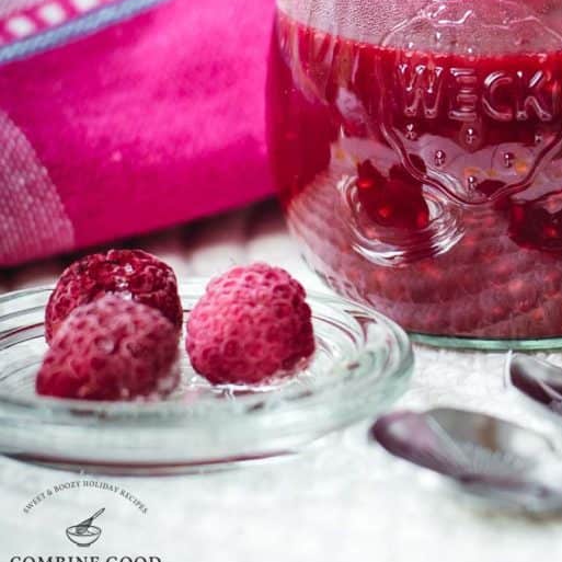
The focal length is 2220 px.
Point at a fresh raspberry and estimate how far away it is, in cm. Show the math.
Pixel: (111, 352)
Edges: (39, 366), (176, 337)
Size in pixels = √((176 - 39)² + (366 - 337)²) = 140 px
Real size ≈ 2.0 cm
Depth = focal length · real size / size in pixels = 2220 · 2.0 / 140 = 31.7 cm
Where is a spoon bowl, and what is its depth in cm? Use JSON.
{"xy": [489, 457], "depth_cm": 30.5}
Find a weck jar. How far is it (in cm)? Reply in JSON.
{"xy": [500, 34], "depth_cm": 33.0}
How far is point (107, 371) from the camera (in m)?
0.309
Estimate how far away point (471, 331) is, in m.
0.341
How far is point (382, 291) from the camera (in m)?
0.343
